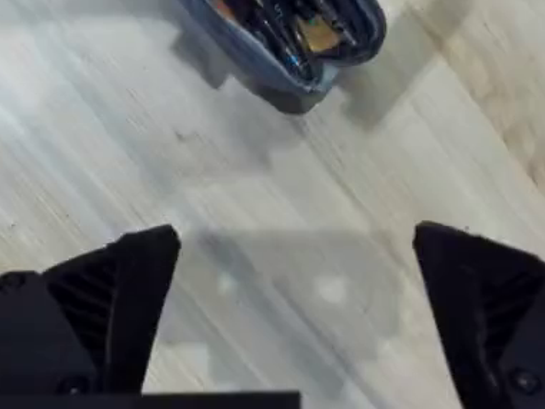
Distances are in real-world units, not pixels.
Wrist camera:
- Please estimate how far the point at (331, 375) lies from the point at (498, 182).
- 213 mm.
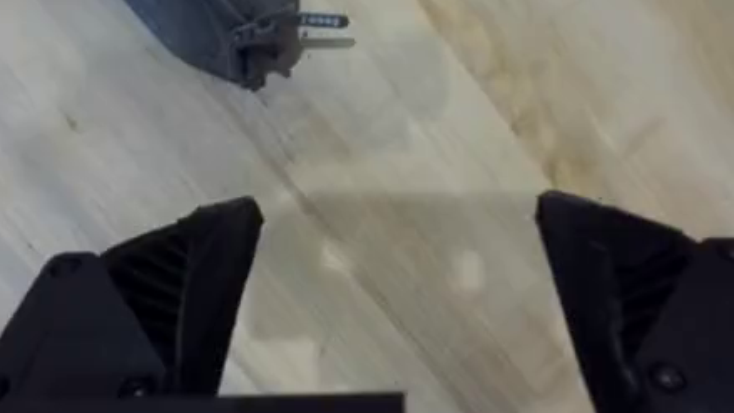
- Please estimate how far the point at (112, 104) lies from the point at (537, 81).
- 263 mm.
